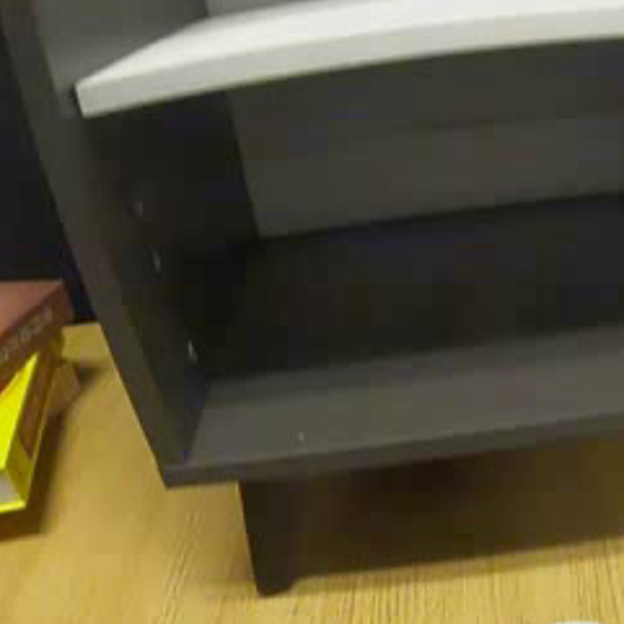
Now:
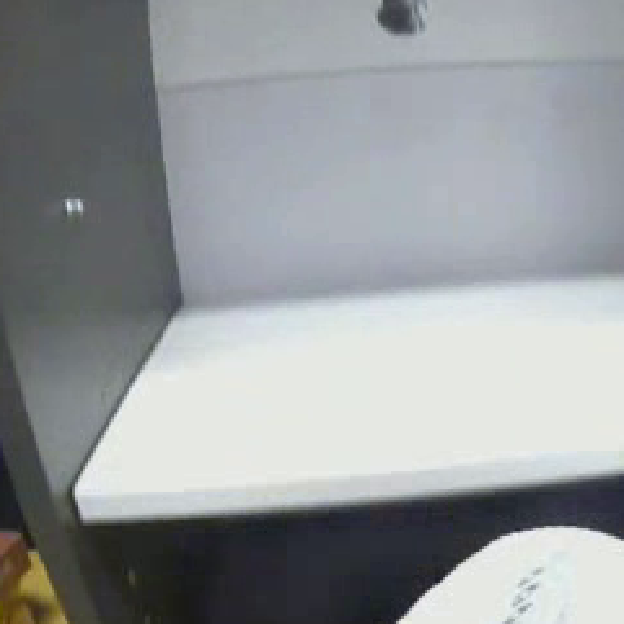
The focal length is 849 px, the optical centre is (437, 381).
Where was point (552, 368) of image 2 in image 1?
[557, 5]
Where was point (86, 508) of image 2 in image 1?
[89, 100]
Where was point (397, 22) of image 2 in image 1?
out of view
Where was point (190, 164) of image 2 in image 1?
out of view
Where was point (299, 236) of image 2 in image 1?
out of view
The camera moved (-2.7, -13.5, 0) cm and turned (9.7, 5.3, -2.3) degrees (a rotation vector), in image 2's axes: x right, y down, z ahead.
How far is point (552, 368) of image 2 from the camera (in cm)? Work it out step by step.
In image 1: (557, 5)
Lens distortion: too large to triangulate
Estimated depth ≈ 40.6 cm
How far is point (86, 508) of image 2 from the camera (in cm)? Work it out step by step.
In image 1: (89, 100)
Lens distortion: too large to triangulate
Estimated depth ≈ 31.6 cm
